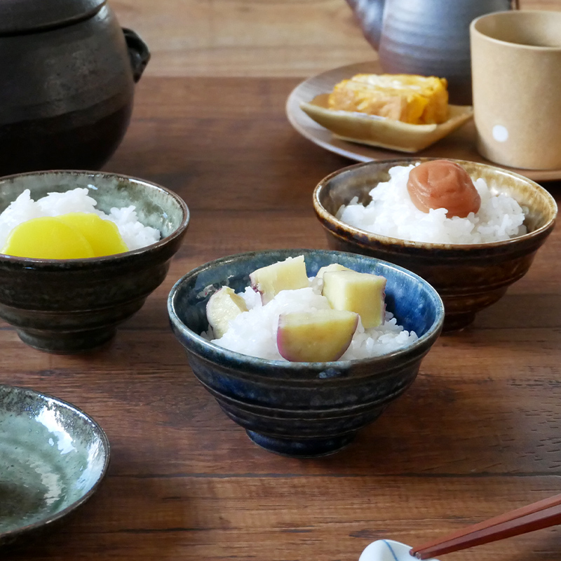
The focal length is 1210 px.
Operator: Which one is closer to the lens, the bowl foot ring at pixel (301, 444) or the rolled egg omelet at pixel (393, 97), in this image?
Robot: the bowl foot ring
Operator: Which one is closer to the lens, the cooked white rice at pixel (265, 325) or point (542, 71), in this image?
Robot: the cooked white rice at pixel (265, 325)
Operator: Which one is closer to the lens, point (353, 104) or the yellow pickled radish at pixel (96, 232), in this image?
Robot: the yellow pickled radish at pixel (96, 232)
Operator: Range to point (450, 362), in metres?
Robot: About 0.603 m.
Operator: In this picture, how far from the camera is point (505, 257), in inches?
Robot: It's 23.3 in away.
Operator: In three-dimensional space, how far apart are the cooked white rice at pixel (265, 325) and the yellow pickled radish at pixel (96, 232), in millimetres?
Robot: Roughly 115 mm in a straight line.
